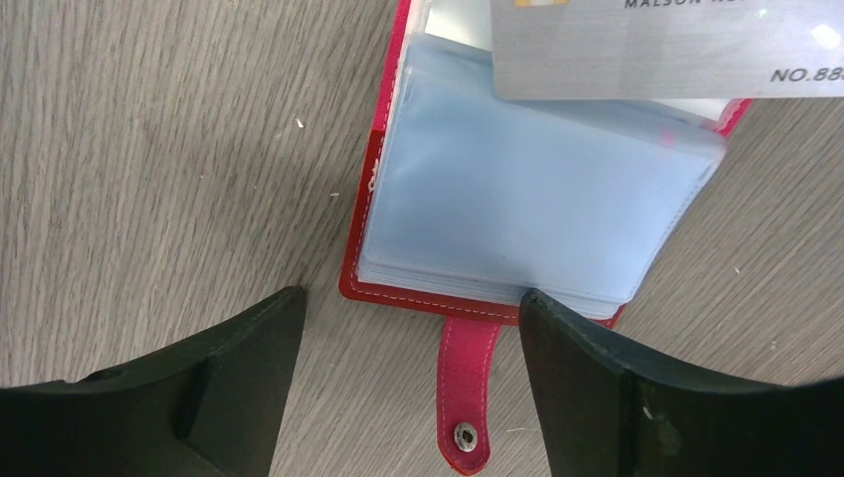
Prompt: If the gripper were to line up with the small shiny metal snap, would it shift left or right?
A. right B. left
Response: A. right

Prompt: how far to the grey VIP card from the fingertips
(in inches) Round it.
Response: 4 in

